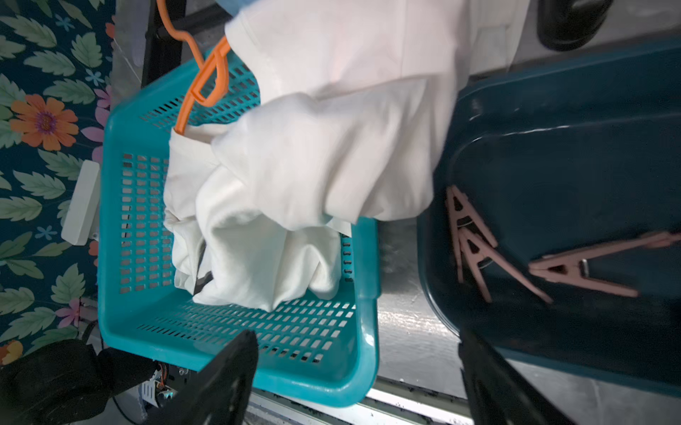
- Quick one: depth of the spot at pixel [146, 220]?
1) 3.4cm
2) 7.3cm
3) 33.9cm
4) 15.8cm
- 3) 33.9cm
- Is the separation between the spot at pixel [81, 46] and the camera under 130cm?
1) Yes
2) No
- 1) Yes
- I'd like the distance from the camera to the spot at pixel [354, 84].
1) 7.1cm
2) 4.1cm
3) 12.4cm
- 3) 12.4cm
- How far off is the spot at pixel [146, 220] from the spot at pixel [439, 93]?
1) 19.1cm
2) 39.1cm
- 2) 39.1cm
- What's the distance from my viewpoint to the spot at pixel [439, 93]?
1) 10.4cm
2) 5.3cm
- 1) 10.4cm
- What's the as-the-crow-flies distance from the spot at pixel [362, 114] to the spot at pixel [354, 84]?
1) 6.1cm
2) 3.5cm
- 2) 3.5cm
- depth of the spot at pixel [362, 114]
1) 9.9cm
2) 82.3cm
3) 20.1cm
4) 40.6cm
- 1) 9.9cm
